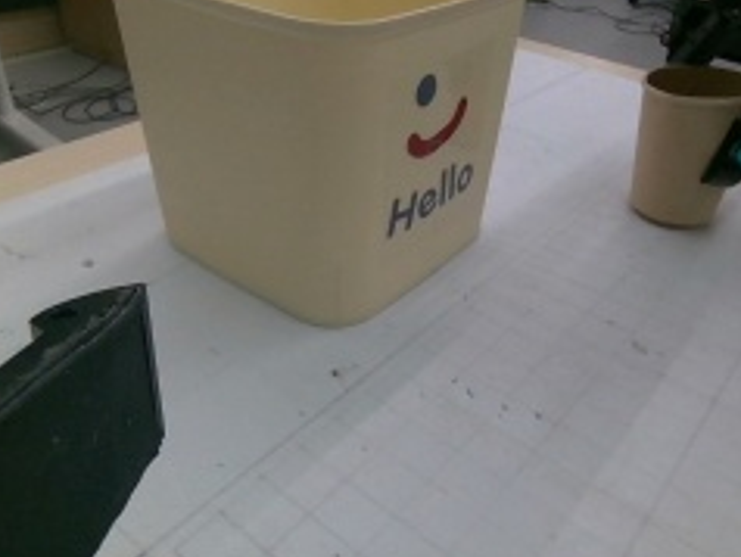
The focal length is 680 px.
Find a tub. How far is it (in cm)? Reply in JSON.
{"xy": [328, 138], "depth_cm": 26.9}
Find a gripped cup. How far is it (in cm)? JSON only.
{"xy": [683, 150], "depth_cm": 39.7}
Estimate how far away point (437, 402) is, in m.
0.295
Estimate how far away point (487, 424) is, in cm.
28.5
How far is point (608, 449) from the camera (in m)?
0.280
